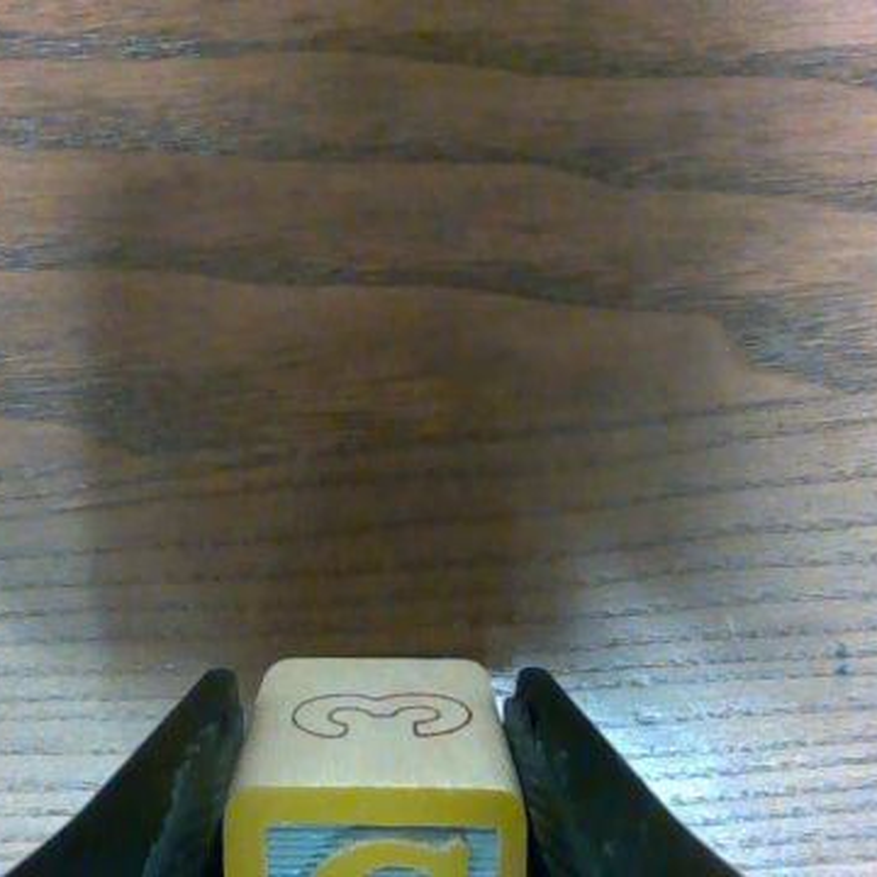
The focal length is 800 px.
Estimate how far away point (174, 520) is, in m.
0.102
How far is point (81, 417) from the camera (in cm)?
9.9
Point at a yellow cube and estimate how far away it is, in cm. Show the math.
Pixel: (373, 790)
Edges: (239, 768), (512, 768)
Apparent span = 512 - 239 = 273 px
Actual span: about 2.6 cm
Depth = focal length * actual span / apparent span = 800 * 2.6 / 273 = 7.6 cm
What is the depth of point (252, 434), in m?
0.100
